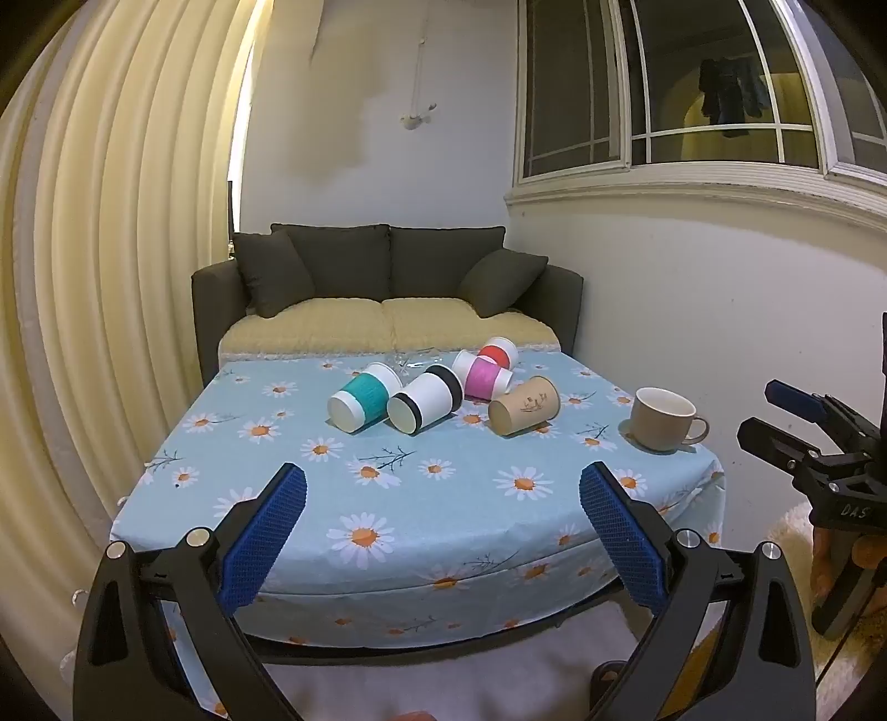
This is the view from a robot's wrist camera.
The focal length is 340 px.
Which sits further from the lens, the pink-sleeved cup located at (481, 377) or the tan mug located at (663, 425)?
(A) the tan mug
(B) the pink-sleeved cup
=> B
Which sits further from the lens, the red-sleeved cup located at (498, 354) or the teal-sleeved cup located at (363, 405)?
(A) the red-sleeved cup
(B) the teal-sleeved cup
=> A
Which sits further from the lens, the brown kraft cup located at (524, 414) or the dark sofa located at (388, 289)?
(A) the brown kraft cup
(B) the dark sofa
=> B
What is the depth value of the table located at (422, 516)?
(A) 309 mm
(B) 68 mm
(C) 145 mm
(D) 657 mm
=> A
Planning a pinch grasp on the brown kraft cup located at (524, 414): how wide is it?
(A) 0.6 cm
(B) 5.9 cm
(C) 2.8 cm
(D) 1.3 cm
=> B
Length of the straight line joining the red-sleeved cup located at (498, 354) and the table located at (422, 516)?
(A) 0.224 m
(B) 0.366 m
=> B
